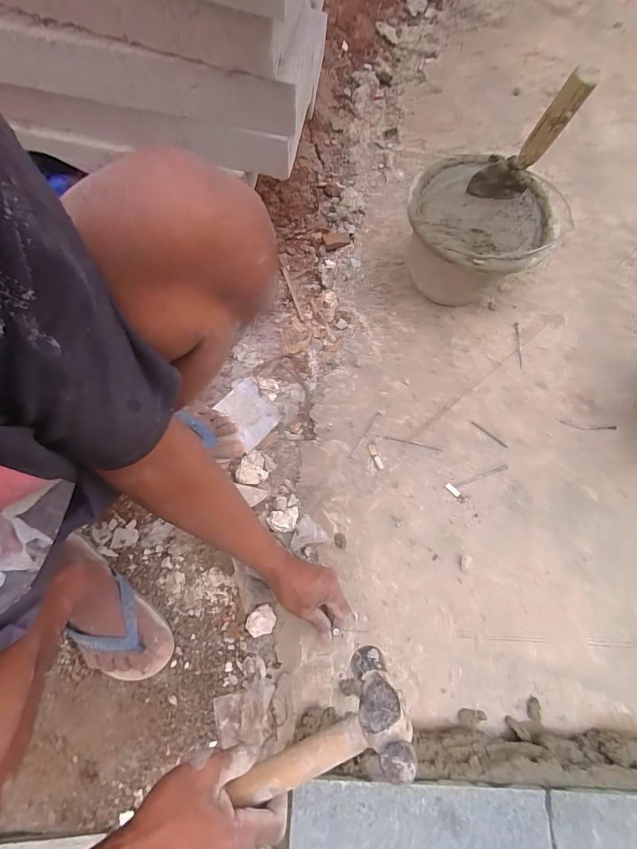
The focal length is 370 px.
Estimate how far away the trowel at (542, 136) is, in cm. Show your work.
Opposite edges: (598, 71), (477, 197)
Actual size ~ 26.1 cm
Size in the image = sqrt((598 - 477)**2 + (197 - 71)**2) = 175 px
Distance = focal length * actual size / size in the image = 370 * 26.1 / 175 = 55.2 cm
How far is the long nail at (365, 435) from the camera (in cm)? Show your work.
Opposite edges: (379, 411), (348, 456)
Actual size ~ 9.6 cm
Size in the image = sqrt((379 - 348)**2 + (456 - 411)**2) = 55 px
Distance = focal length * actual size / size in the image = 370 * 9.6 / 55 = 64.6 cm
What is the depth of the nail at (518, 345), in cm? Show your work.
Opposite edges: (515, 322), (519, 368)
Actual size ~ 9.3 cm
Size in the image = sqrt((519 - 515)**2 + (368 - 322)**2) = 46 px
Distance = focal length * actual size / size in the image = 370 * 9.3 / 46 = 74.8 cm
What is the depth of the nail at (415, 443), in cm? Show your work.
Opposite edges: (383, 437), (441, 450)
Actual size ~ 10.8 cm
Size in the image = sqrt((441 - 383)**2 + (450 - 437)**2) = 59 px
Distance = focal length * actual size / size in the image = 370 * 10.8 / 59 = 67.7 cm
